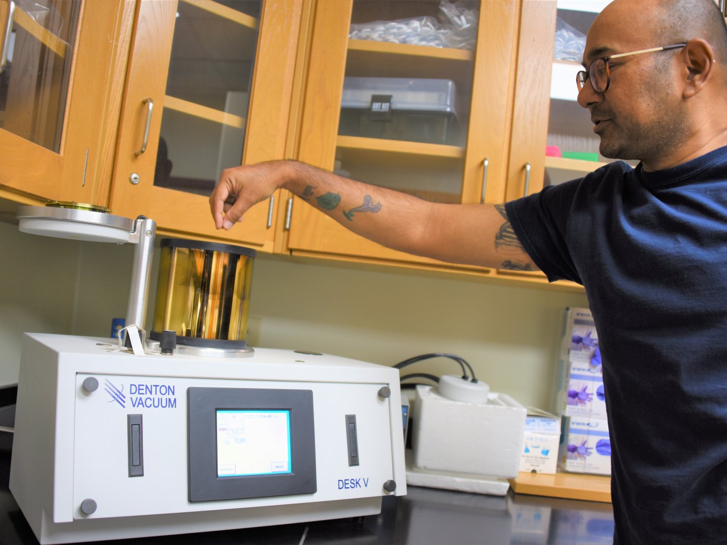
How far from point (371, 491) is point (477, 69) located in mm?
945

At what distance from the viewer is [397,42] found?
4.55 ft

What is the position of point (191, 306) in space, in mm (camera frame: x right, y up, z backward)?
(-307, -60, -1032)

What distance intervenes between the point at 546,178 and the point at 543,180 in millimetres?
11

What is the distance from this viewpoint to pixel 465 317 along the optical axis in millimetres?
1621

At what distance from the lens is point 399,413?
103 cm

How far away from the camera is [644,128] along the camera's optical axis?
89 centimetres

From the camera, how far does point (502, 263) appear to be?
44.3 inches

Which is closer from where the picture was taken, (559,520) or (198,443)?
(198,443)

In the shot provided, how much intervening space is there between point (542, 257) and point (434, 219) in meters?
0.22

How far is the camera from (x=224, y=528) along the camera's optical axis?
0.87 meters

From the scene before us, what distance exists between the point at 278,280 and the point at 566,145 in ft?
2.79

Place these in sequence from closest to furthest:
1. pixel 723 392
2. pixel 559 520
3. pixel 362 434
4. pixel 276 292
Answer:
1. pixel 723 392
2. pixel 362 434
3. pixel 559 520
4. pixel 276 292

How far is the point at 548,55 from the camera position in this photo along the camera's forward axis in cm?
132

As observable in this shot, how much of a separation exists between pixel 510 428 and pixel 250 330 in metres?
0.75

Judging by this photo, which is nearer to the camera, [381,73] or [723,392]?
[723,392]

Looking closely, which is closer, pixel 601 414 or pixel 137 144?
pixel 137 144

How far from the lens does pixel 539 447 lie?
1.40 metres

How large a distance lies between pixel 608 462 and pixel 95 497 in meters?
1.20

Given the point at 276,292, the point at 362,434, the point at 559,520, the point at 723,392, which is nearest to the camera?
the point at 723,392

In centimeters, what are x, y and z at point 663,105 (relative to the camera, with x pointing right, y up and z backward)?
(47, 26, -89)

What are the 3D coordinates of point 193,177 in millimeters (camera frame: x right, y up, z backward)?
(-373, 208, -1272)

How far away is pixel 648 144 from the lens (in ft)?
2.93
